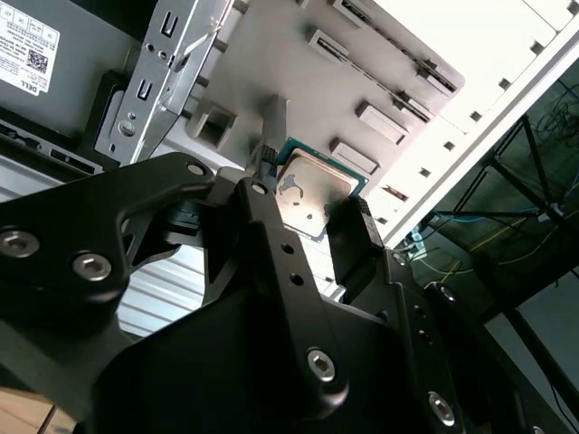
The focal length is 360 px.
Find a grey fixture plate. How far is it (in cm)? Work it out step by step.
Location: (268, 61)
Endpoints: (228, 48), (398, 156)
Size in pixels = √((398 − 228)² + (156 − 48)²) = 201 px
Real size ≈ 21.2 cm
Depth = focal length × real size ÷ size in pixels = 360 × 21.2 ÷ 201 = 38.0 cm
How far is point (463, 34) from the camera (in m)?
0.344
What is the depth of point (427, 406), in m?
0.067
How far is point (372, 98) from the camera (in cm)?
36.6
